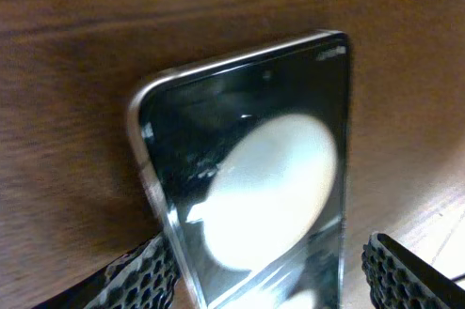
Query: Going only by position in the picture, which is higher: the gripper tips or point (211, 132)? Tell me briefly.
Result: In the picture, point (211, 132) appears higher than the gripper tips.
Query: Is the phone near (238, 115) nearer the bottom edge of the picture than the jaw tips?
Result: No.
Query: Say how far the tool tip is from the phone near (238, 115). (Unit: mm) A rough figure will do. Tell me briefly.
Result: Close to 43 millimetres.
